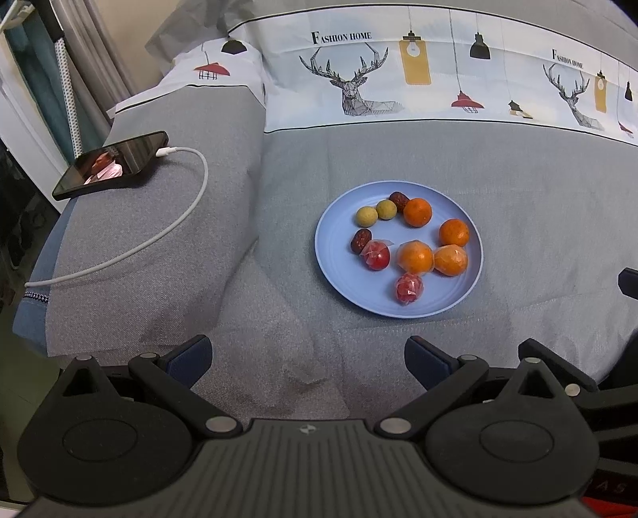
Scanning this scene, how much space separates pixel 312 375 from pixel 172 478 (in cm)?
23.0

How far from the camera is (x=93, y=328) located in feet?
0.58

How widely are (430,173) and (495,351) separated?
0.28 metres

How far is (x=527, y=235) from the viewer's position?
1.067 ft

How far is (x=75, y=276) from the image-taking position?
0.17 meters

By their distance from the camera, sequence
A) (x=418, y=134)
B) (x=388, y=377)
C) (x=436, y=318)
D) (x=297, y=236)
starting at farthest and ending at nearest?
(x=418, y=134)
(x=297, y=236)
(x=436, y=318)
(x=388, y=377)

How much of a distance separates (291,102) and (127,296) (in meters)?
0.53

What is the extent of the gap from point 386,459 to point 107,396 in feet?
0.23

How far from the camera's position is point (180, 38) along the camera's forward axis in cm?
52.1

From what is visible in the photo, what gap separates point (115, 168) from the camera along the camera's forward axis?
0.25m

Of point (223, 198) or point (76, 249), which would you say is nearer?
point (76, 249)

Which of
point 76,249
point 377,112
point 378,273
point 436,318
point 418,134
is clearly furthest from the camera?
point 377,112

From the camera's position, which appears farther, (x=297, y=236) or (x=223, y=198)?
(x=297, y=236)

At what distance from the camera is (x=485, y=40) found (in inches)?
17.11

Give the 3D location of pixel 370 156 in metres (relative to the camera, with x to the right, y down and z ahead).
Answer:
(0.097, -0.177, 0.450)

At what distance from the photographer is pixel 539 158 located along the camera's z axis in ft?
1.31

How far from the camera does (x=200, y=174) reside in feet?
0.90

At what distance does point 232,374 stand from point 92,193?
9.35 inches

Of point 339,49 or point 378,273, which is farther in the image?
point 339,49

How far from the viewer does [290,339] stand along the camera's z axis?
0.902 ft

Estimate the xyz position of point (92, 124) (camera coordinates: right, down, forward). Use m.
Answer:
(-0.599, -0.390, 0.581)

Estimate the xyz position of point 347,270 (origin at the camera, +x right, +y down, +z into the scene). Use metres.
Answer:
(0.041, 0.005, 0.333)

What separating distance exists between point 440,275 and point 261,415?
9.31 inches
